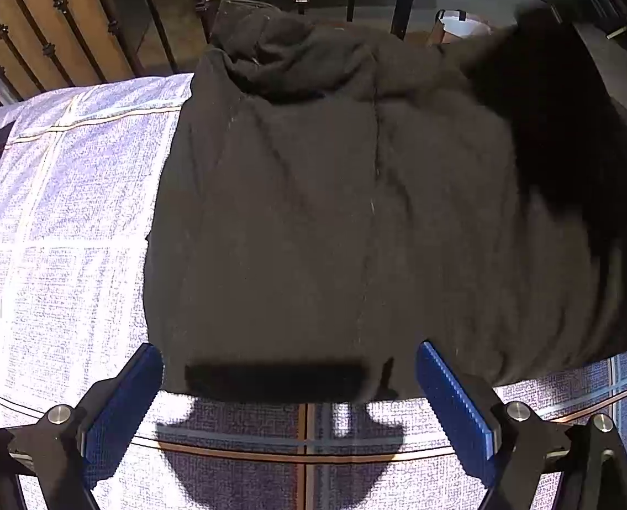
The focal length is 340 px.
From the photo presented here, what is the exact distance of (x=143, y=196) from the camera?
277mm

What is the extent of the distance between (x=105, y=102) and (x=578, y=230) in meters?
0.506

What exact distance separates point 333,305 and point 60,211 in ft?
0.895

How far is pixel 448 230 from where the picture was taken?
0.792 ft

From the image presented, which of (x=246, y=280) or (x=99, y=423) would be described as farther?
(x=246, y=280)

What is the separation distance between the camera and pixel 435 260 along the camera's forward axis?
0.236 meters

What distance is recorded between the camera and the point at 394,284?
0.231 meters

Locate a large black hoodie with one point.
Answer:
[346, 219]

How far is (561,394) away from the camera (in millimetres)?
222

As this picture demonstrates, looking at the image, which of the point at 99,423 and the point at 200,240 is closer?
the point at 99,423

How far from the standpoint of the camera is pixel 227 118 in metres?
0.275

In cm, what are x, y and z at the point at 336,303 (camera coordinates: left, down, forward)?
(-1.5, 3.2, 22.3)

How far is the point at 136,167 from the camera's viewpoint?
0.287 meters

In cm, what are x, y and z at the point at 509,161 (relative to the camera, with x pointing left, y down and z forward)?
(-17.6, -8.1, 25.9)

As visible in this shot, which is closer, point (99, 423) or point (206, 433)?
point (99, 423)

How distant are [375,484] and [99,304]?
25.6 cm

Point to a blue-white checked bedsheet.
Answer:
(59, 219)

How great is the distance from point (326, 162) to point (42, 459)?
256mm

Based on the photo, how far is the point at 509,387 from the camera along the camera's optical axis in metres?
0.225
